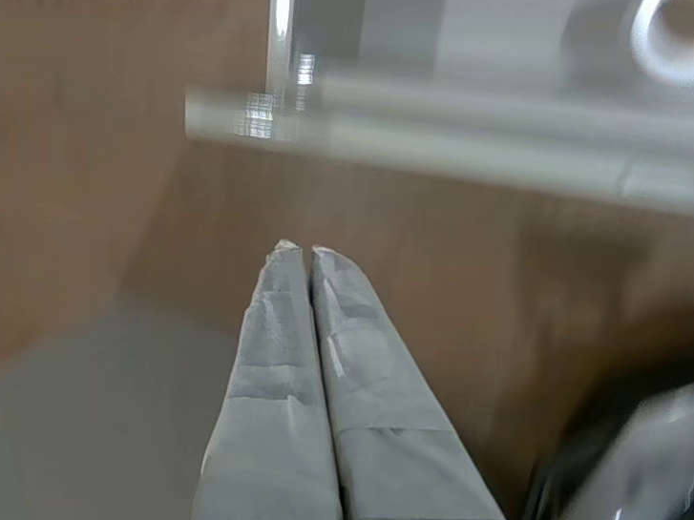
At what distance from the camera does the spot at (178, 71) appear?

39.4 inches

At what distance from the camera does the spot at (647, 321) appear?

35.6 inches

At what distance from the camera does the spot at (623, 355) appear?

36.4 inches

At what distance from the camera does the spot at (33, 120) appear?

43.7 inches

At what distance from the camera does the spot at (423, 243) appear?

37.8 inches

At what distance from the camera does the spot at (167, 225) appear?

42.6 inches

